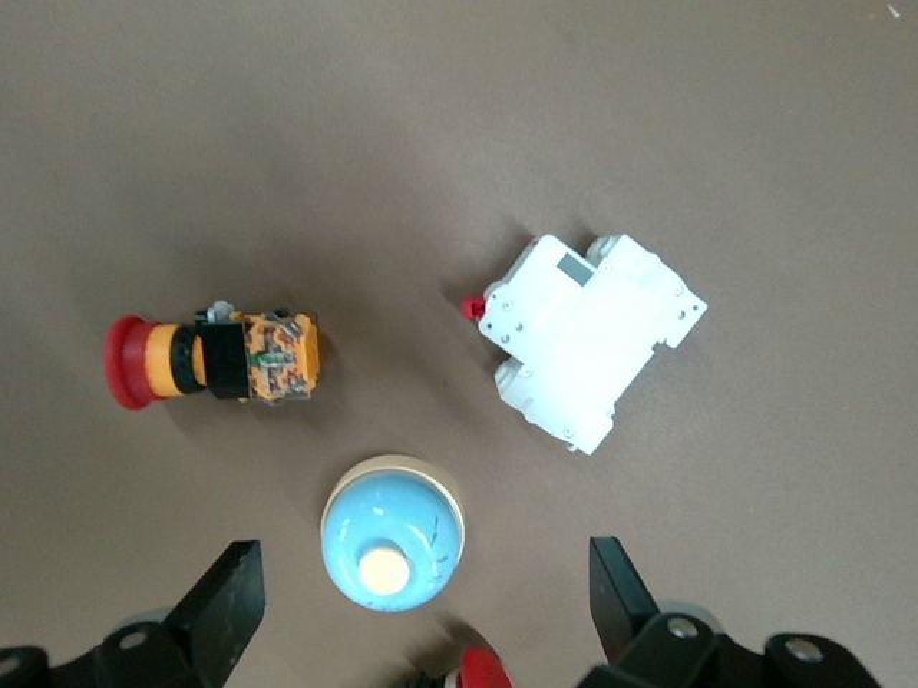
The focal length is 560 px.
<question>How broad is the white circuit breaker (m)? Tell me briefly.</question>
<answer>Around 0.063 m, I'd say.</answer>
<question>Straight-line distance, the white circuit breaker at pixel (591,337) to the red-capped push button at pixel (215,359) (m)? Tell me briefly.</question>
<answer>Just about 0.144 m.</answer>
